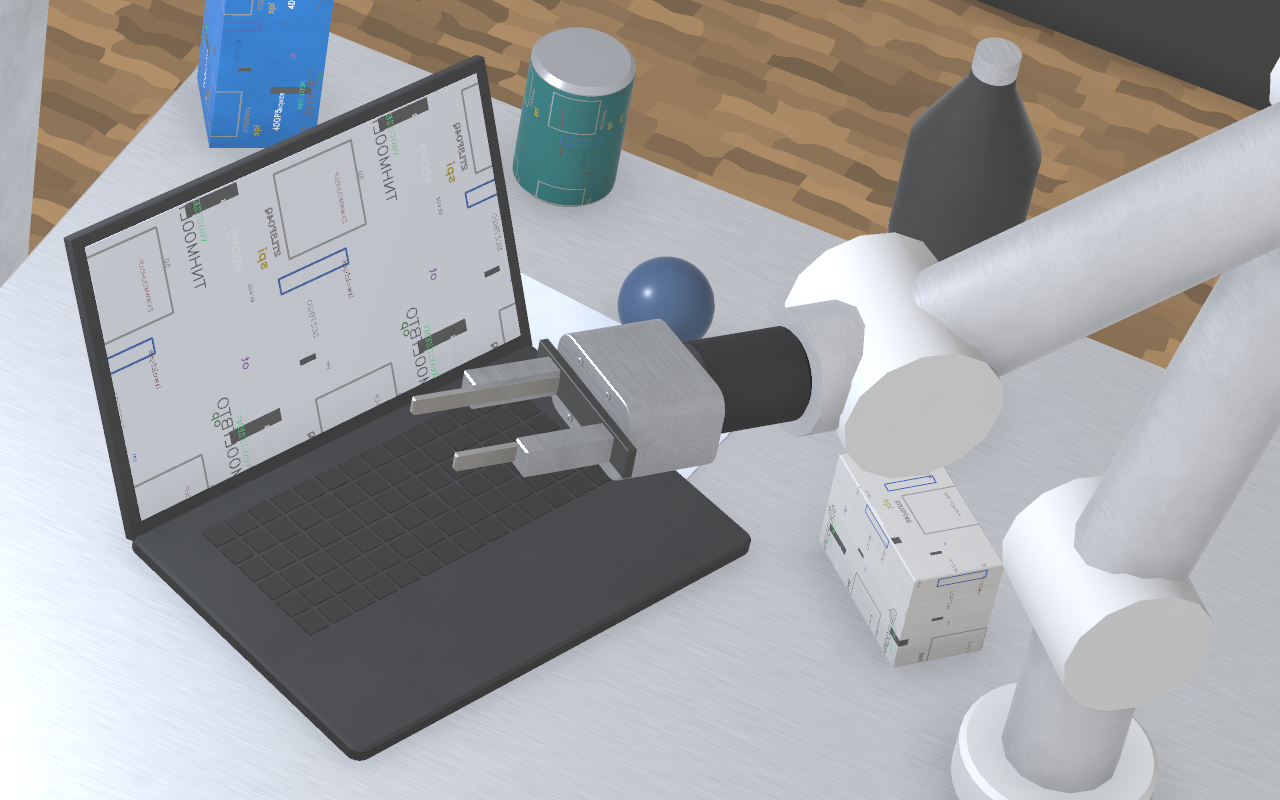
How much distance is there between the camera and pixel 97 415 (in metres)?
3.252

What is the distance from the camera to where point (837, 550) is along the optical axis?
323.8 cm

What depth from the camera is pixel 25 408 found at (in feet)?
10.653

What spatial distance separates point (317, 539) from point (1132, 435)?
560mm

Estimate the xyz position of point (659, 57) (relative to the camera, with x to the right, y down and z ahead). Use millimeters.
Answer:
(19, -332, 4769)

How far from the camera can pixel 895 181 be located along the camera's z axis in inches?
184.35

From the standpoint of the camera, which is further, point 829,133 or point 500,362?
point 829,133

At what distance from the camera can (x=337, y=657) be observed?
10.177 ft

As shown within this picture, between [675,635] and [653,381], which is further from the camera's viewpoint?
[675,635]

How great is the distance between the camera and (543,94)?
3419mm

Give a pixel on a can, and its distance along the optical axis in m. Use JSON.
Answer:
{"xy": [573, 116], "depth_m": 3.418}

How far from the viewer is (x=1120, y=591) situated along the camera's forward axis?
2.949 m

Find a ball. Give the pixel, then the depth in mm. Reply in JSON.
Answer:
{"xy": [668, 297], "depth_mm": 3330}

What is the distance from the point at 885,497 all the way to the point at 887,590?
6.1cm

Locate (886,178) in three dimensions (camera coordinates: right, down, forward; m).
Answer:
(0.235, -0.211, 4.684)

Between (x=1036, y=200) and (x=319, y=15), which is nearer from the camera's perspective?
(x=319, y=15)

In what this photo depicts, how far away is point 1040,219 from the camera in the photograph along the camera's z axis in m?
2.833

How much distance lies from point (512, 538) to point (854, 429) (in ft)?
1.438

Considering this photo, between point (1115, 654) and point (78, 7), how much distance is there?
1985 millimetres
